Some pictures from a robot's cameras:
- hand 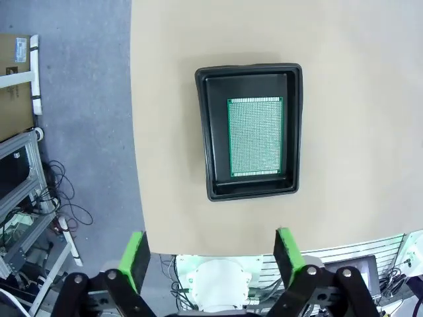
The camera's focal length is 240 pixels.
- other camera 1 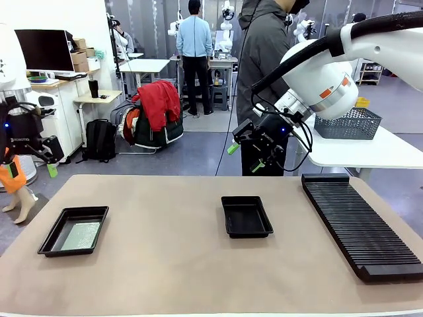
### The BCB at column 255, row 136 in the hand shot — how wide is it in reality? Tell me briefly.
The width of the BCB at column 255, row 136 in the hand shot is 8.1 cm.

